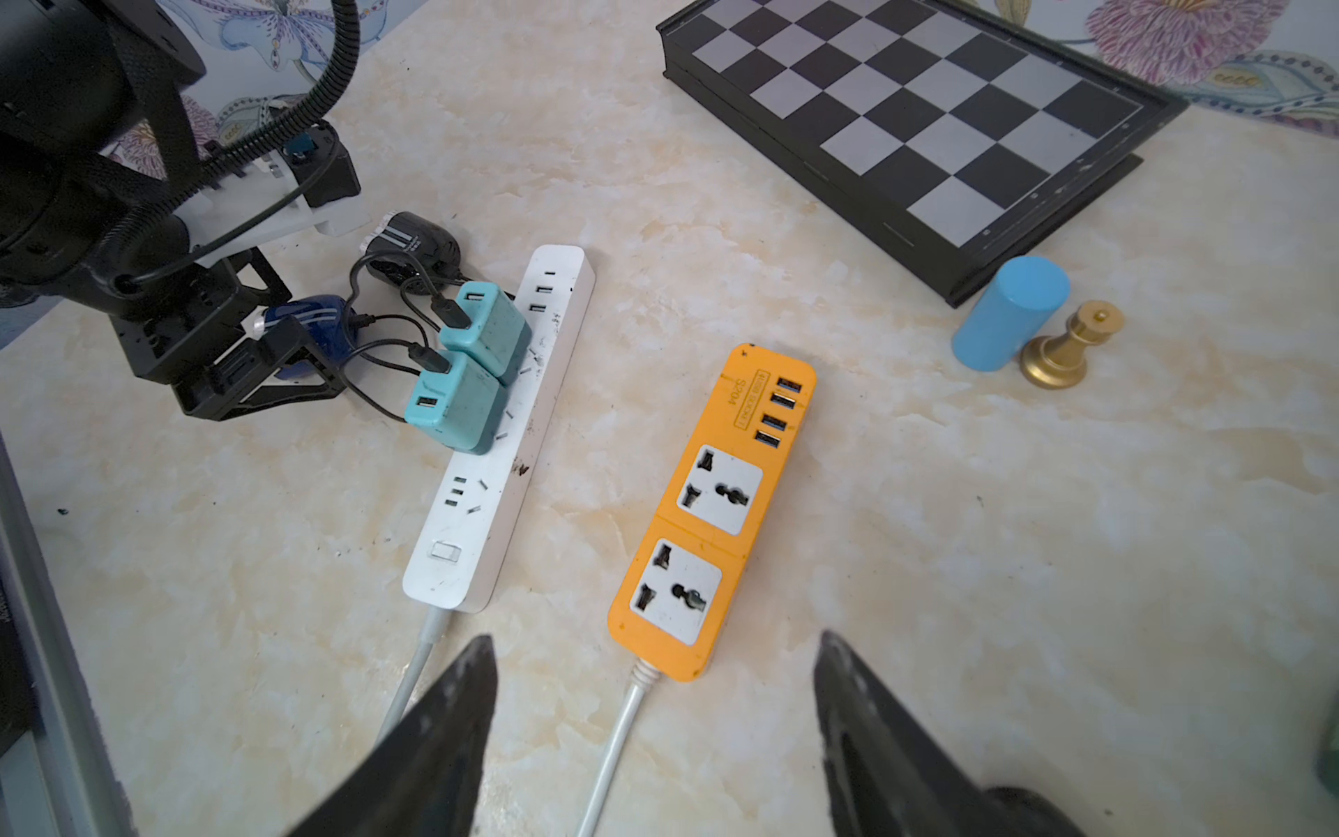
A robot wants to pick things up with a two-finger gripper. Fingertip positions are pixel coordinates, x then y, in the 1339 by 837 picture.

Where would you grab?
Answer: [[954, 295], [1054, 350]]

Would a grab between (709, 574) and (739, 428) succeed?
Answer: No

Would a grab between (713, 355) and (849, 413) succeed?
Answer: No

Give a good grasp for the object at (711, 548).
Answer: [[664, 476], [785, 534]]

